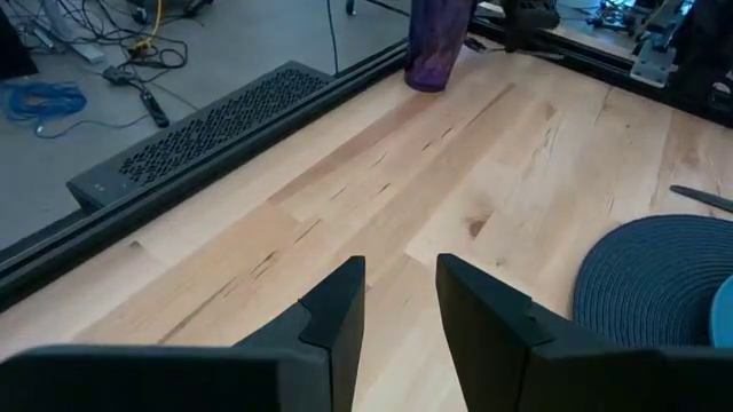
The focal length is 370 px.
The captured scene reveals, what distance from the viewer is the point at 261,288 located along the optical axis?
0.945 ft

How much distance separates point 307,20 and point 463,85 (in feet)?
8.446

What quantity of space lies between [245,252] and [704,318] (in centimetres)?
38.7

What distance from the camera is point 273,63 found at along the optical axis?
7.362 feet

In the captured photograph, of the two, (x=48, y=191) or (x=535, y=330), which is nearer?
(x=535, y=330)

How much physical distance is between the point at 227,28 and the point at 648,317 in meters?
2.834

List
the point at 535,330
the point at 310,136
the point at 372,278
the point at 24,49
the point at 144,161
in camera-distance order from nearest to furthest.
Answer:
the point at 535,330 → the point at 372,278 → the point at 310,136 → the point at 144,161 → the point at 24,49

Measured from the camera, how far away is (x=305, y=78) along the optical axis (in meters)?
0.927

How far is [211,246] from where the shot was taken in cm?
31.0

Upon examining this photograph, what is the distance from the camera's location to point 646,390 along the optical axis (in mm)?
36

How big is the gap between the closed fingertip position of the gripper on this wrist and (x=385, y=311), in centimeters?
18.6

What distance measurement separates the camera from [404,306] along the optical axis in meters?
0.290

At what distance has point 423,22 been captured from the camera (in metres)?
0.459

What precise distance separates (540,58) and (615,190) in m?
0.325

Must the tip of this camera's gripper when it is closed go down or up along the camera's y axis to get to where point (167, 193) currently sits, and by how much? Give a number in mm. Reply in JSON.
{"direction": "up", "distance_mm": 33}

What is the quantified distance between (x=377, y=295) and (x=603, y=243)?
0.743 ft

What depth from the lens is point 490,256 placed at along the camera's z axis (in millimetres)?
332

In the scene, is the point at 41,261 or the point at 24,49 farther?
the point at 24,49

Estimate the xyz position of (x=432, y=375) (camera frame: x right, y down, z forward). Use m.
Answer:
(0.043, 0.115, 0.256)

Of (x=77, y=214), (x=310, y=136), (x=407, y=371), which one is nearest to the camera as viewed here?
(x=407, y=371)

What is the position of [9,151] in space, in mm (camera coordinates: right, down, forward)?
(-1490, -242, 1522)

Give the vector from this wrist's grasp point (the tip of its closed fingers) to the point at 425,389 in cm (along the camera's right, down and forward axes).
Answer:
(2.8, 10.2, 14.0)

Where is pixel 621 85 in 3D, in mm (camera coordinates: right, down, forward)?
(403, -200, 589)

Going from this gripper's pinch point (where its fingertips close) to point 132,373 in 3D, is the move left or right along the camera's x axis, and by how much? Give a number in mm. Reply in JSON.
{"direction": "left", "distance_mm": 32}

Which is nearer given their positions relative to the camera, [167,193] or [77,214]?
[167,193]

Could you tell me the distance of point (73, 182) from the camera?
2.064ft

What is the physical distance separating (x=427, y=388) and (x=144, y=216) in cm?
26.8
